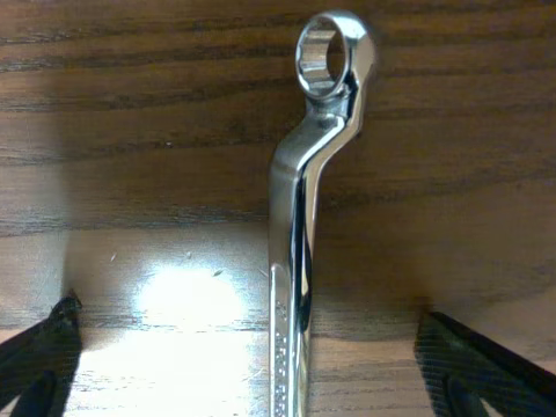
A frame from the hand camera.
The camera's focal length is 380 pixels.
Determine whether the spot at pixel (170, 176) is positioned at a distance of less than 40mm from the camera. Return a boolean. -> false
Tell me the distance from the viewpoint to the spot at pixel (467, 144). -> 83mm
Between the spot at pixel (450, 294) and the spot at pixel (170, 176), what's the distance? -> 72mm
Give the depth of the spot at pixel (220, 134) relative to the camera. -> 78mm
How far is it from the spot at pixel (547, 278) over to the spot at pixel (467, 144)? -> 41mm
